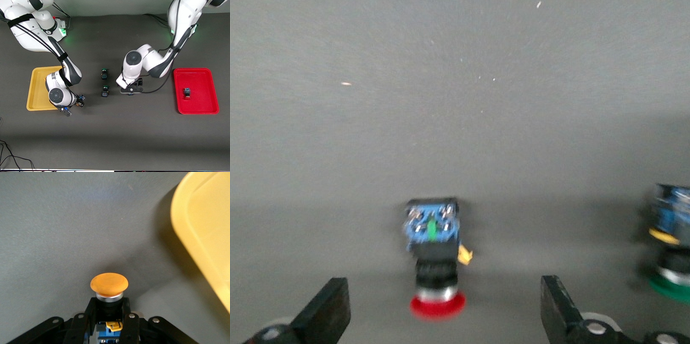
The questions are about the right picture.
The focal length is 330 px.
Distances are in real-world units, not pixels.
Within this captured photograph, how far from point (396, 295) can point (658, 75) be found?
25.1cm

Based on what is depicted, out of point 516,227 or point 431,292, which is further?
point 516,227

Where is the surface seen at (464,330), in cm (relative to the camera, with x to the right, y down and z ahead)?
(0.4, 12.4, 25.3)

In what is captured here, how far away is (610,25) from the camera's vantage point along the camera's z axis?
22.6 cm

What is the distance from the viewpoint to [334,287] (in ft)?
0.454

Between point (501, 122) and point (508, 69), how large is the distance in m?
0.037

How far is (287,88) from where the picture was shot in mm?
233

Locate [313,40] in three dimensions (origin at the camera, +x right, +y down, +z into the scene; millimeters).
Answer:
(-101, -91, 229)

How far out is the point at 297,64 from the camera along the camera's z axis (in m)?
0.231

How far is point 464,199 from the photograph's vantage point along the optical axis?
24.1 cm

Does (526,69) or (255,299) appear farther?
(255,299)

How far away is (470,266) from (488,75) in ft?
0.461

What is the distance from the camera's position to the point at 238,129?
236 mm

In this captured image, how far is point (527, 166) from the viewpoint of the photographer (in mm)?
237

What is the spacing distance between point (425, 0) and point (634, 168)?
0.625 ft

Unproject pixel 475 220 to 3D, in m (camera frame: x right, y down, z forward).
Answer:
(0.012, 0.036, 0.242)

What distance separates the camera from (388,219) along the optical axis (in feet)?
0.798

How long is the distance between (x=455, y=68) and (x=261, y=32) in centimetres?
13.6

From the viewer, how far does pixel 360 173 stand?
0.239 metres

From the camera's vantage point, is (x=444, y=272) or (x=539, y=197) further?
(x=539, y=197)

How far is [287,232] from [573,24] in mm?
255
